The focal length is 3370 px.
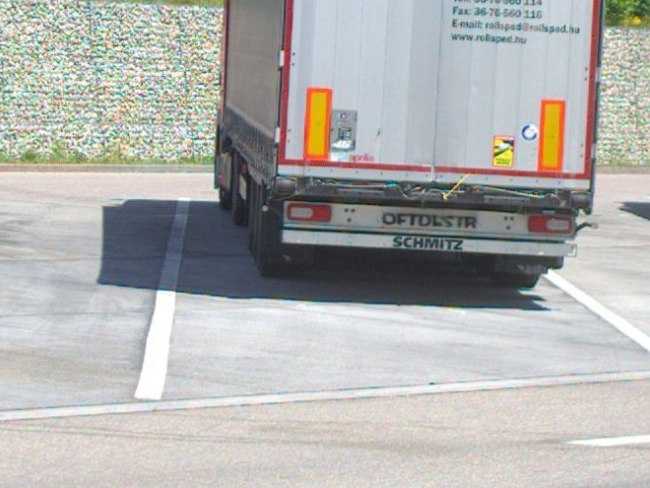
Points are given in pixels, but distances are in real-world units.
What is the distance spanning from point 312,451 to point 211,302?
10.4 m

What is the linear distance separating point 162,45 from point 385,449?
39.3 metres

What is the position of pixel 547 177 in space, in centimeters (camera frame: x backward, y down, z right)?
(-2685, -52, 176)

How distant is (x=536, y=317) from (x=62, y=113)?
27.7 m

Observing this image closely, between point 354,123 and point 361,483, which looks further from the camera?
point 354,123

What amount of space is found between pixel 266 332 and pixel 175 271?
574 cm

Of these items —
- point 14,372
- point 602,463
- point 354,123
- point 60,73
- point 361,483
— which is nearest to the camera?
point 361,483

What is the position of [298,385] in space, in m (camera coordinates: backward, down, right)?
(-20.28, 0.85, -0.16)

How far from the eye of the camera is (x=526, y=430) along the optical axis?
17313mm

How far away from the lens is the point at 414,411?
1867 centimetres

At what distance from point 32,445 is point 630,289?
559 inches

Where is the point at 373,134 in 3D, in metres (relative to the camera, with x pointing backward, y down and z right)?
(-26.66, -0.86, 0.39)

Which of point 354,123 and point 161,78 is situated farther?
point 161,78

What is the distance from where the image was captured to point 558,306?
27110 mm

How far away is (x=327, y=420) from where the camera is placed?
17857 mm

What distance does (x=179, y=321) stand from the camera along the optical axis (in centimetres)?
2416

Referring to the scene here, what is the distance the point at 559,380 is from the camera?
21.2m

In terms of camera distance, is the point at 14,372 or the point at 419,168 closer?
the point at 14,372

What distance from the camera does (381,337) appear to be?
23.6 metres

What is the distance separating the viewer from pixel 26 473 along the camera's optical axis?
14.7 metres

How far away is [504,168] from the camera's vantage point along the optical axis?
2669 centimetres

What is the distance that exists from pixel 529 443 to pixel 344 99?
10365 mm

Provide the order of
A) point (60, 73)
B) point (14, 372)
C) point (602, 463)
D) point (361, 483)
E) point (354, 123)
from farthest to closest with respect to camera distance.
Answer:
point (60, 73) > point (354, 123) > point (14, 372) > point (602, 463) > point (361, 483)
